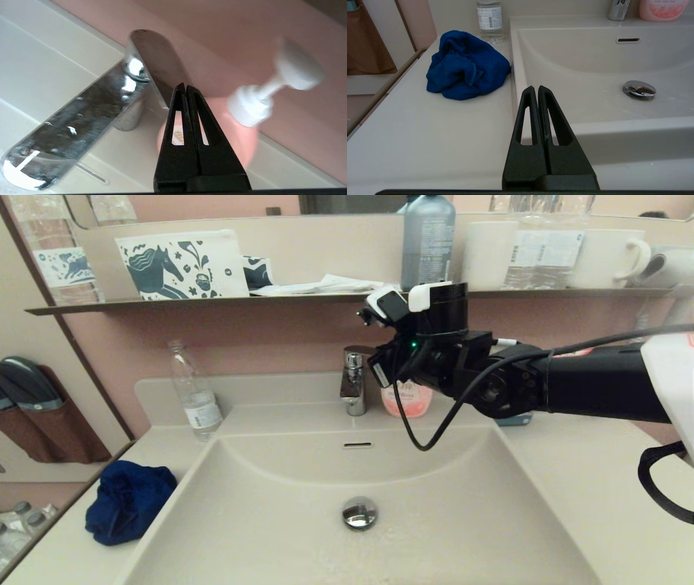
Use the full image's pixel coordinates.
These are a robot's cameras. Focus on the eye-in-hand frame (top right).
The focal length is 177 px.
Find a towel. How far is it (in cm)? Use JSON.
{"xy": [466, 66], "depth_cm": 26.2}
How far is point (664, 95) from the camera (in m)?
0.428
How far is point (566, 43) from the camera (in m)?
0.460
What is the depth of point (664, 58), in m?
0.490
